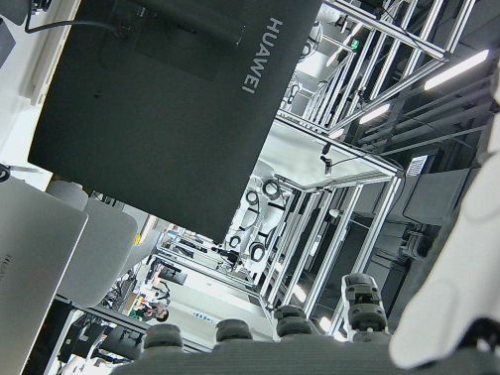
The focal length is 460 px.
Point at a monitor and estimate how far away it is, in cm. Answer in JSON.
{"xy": [175, 89], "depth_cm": 64.5}
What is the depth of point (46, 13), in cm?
76.0
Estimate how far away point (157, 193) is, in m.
0.663
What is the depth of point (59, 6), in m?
0.782
